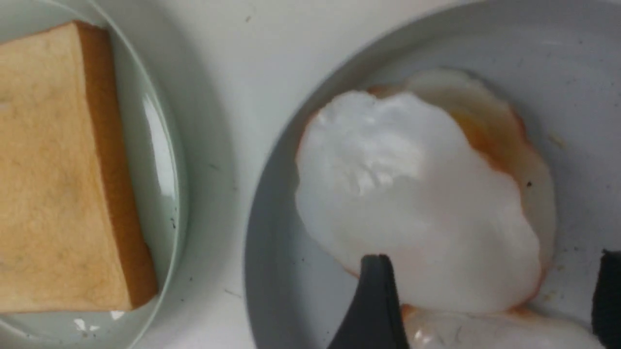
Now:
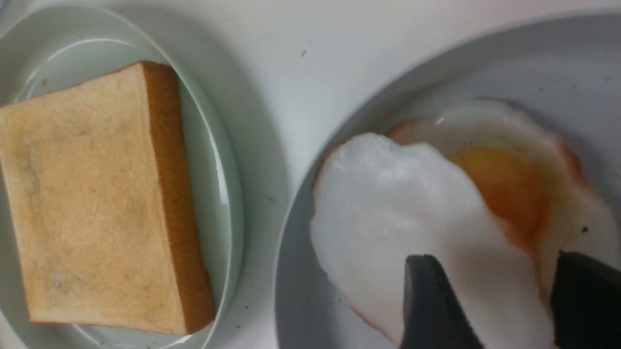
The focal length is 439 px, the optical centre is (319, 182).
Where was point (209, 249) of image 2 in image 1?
[152, 222]
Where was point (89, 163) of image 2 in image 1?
[12, 133]
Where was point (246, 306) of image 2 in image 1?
[193, 279]
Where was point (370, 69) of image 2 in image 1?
[318, 36]
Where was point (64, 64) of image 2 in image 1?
out of view
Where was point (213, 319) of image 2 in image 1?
[158, 293]
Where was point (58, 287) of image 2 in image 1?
out of view
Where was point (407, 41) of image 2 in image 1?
[354, 9]
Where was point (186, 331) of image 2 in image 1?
[131, 306]
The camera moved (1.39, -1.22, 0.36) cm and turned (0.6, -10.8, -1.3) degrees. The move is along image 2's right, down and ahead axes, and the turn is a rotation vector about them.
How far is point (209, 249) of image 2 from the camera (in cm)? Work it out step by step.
Same point in image 1: (152, 222)
Lens distortion: small
Without the rotation = (152, 222) rotated by (-0.6, 10.8, 1.3) degrees = (240, 222)
Parallax in x = 240 - 209 = 31 px
Pixels from centre = 240 - 319 = -79 px
Depth = (focal length × move right - pixels from centre × move ahead) / parallax = (439 × 1.39 - (-79) × 0.36) / 31 = (610.21 - (-28.44)) / 31 = 638.65 / 31 = 20.6 cm
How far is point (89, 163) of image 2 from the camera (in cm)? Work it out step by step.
Same point in image 1: (12, 133)
Lens distortion: small
Without the rotation = (12, 133) rotated by (-0.6, 10.8, 1.3) degrees = (123, 137)
Parallax in x = 123 - 89 = 34 px
Pixels from centre = 123 - 319 = -196 px
Depth = (focal length × move right - pixels from centre × move ahead) / parallax = (439 × 1.39 - (-196) × 0.36) / 34 = (610.21 - (-70.56)) / 34 = 680.77 / 34 = 20.0 cm
